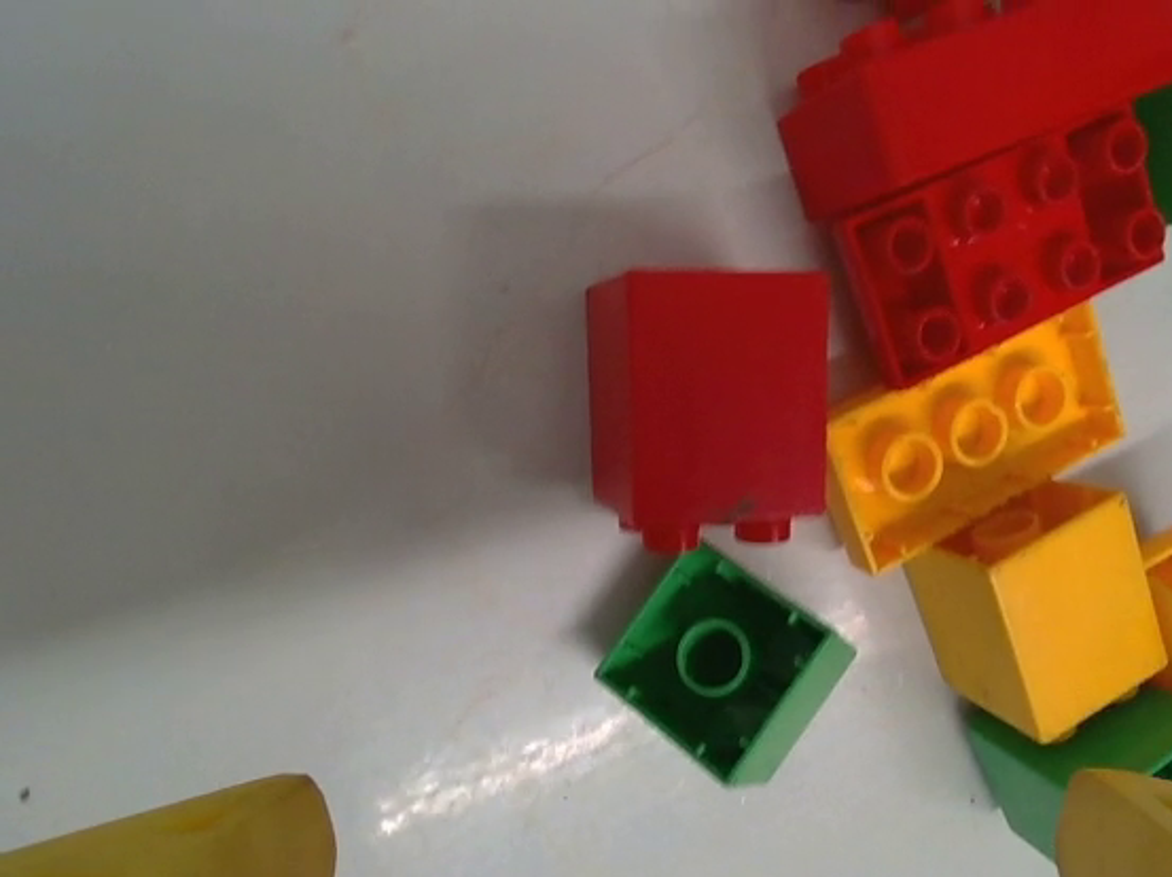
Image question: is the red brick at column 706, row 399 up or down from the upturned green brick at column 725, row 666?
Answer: Up.
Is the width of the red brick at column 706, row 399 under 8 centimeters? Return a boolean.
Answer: True
